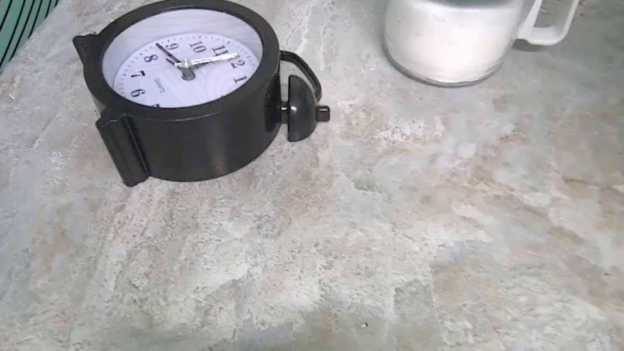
Can you confirm whether the black alarm clock is wider than 6 cm? (yes/no)
yes
Holding the camera still, in which sideways direction must the black alarm clock be moved to be centred in the image?
right
